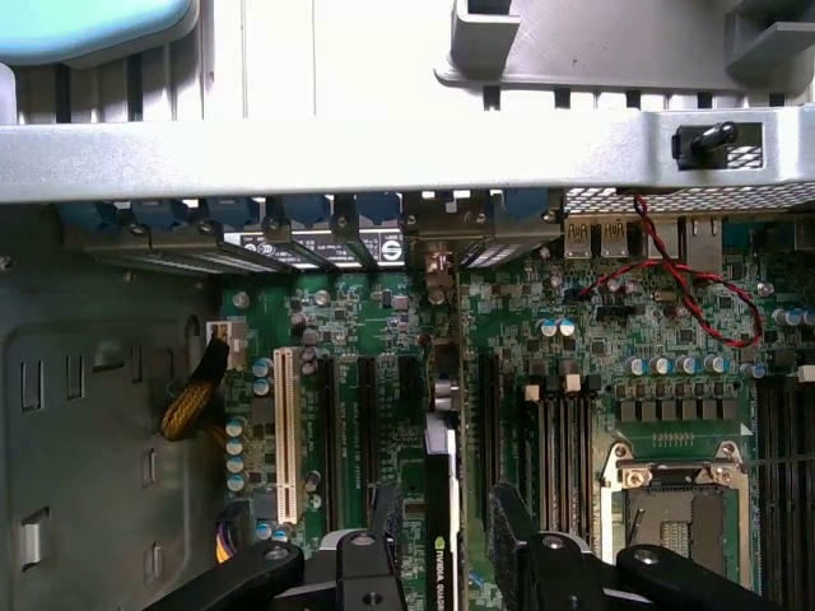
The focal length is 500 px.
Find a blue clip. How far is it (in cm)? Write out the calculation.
Pixel: (97, 217)
Edge pixels: (60, 217), (117, 217)
Size in pixels = 117 - 60 = 57 px
Real size ~ 1.5 cm
Depth = focal length * real size / size in pixels = 500 * 1.5 / 57 = 13.2 cm
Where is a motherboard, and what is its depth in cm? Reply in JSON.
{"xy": [634, 429], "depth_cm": 25.8}
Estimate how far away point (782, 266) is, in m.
0.258
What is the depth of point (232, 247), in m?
0.162
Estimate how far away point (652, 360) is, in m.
0.255
